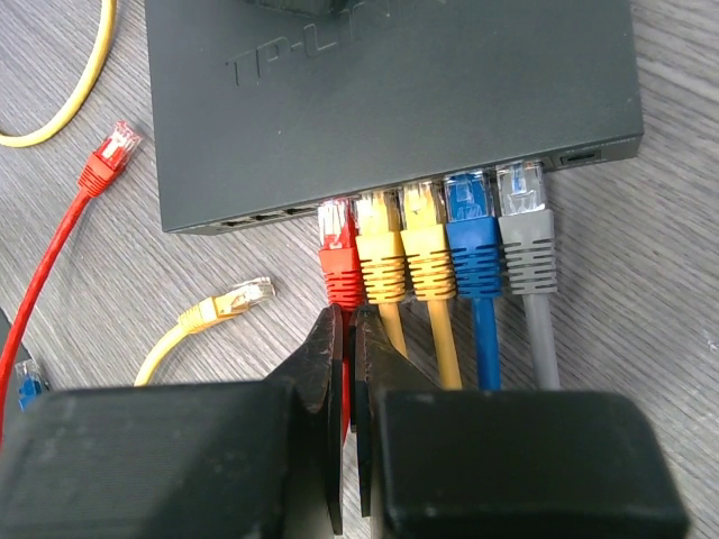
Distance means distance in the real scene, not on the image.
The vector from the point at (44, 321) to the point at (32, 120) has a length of 4.7 inches.
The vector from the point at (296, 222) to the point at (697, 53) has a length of 5.1 inches.
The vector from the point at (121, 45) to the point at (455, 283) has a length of 8.1 inches.
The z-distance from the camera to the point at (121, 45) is 8.6 inches.
